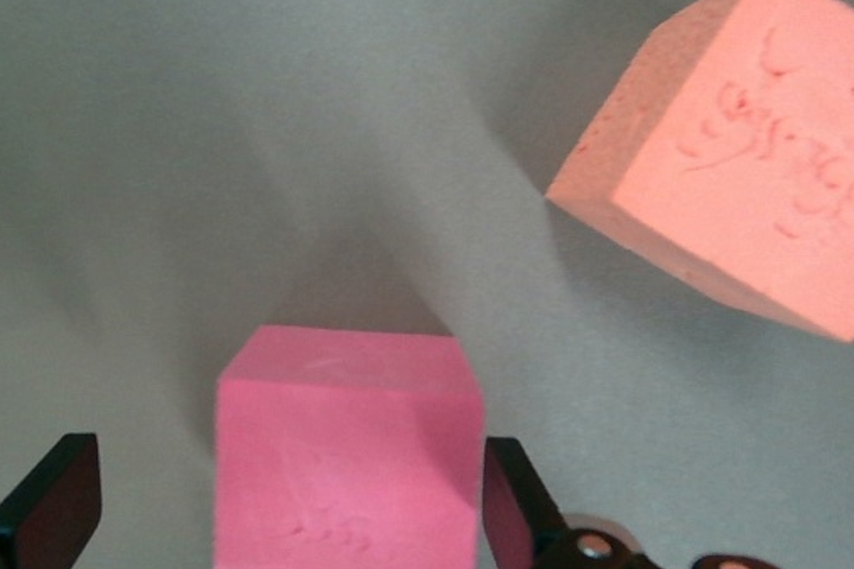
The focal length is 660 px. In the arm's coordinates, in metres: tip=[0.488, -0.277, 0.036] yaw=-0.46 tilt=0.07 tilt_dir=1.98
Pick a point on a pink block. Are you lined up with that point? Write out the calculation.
Pink block: pixel (719, 164)
Going straight down, the gripper lands at: (291, 479)
Offset right in the image ≈ 0.096 m
Offset up in the image ≈ 0.076 m
Image right, in the arm's axes = (cos(yaw), sin(yaw)) = (cos(-0.46), sin(-0.46)) = (0.896, -0.444)
Image up, in the arm's axes = (-sin(yaw), cos(yaw)) = (0.444, 0.896)
Move = offset right * image right + offset up * image up = 0.096 * (0.896, -0.444) + 0.076 * (0.444, 0.896) = (0.120, 0.025) m
New position = tip + move = (0.488, -0.277) + (0.120, 0.025) = (0.608, -0.252) m
Distance to move = sqrt(0.120^2 + 0.025^2) = 0.123 m
Lined up (within 0.02 m)? 0.123 >= 0.02, so no
